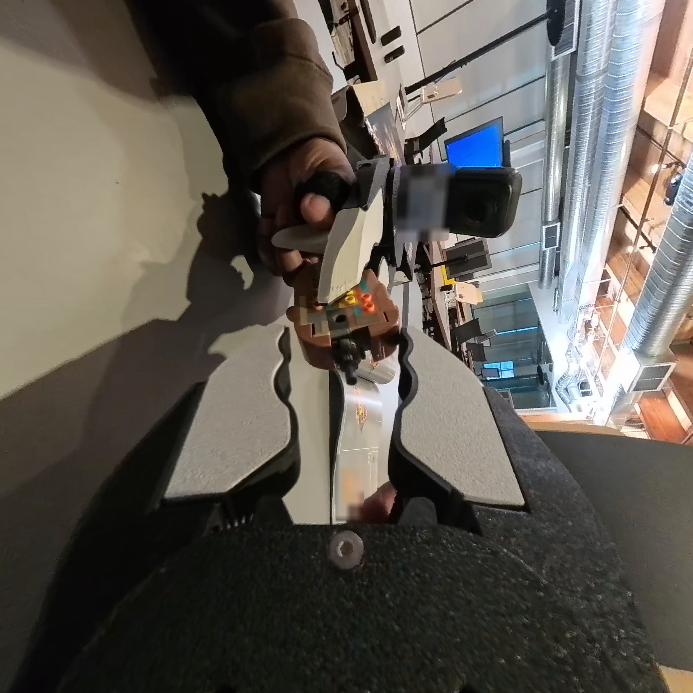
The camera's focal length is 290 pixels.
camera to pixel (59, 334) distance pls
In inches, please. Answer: 5.0 inches
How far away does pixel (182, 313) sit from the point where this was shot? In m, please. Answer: 0.181 metres
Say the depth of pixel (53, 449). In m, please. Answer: 0.120 metres
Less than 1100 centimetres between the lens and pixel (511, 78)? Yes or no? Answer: Yes
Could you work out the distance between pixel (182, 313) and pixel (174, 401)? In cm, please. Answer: 5.4 centimetres
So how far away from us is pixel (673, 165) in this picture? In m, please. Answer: 3.300 metres
